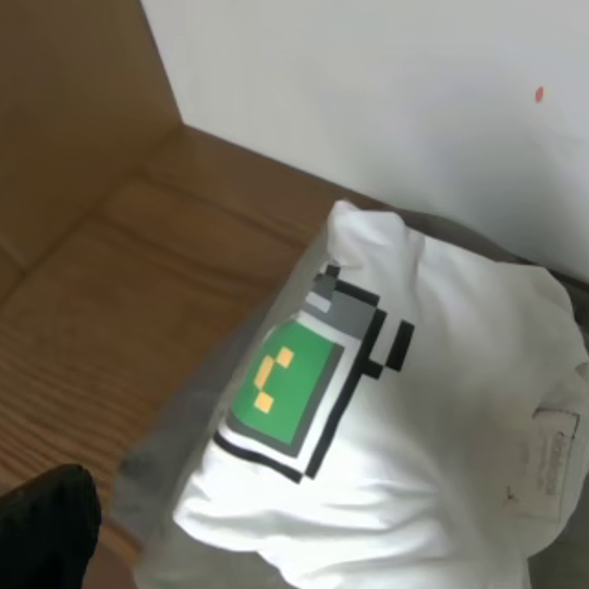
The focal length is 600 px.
the white cloth at <438, 499> lateral displacement (millimetres) ... right 30
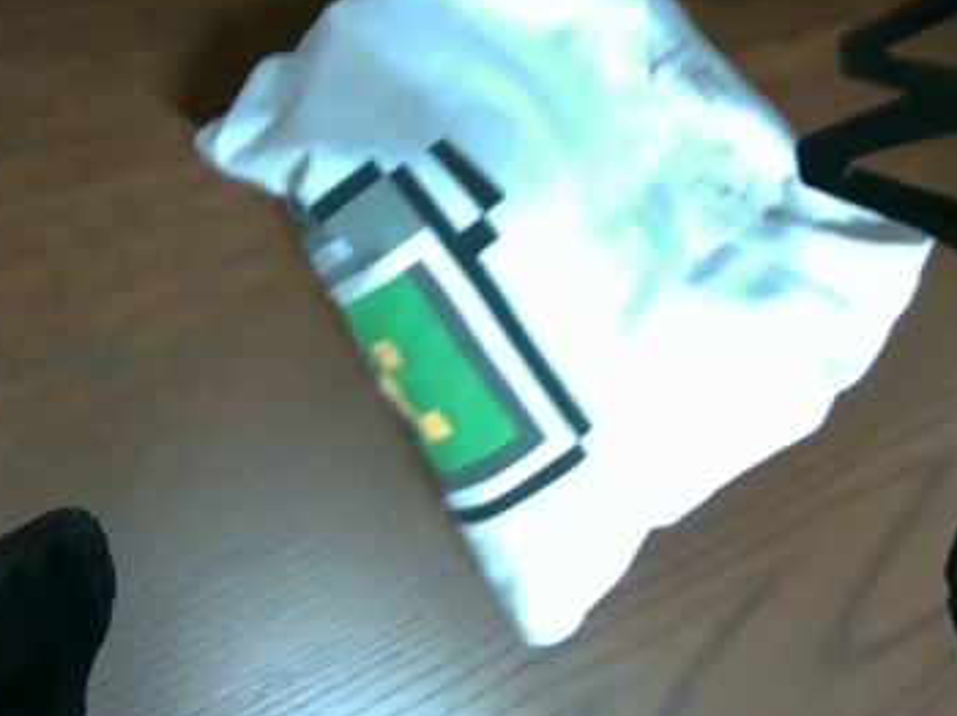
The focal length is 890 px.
the green square graphic at <438, 392> lateral displacement (millimetres) ... left 26
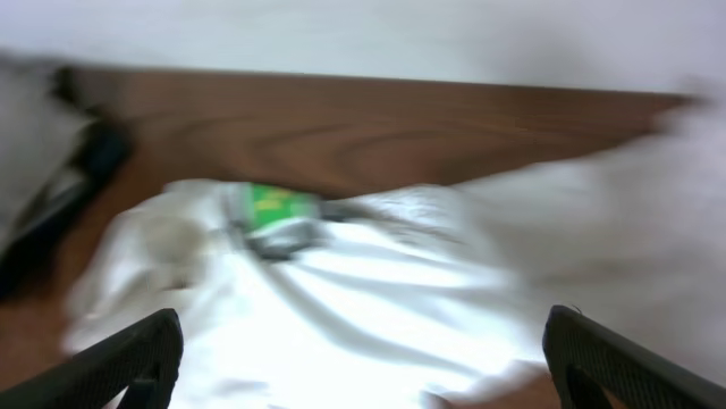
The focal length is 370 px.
the white cloth at <402, 312> lateral displacement (millimetres) ... right 32
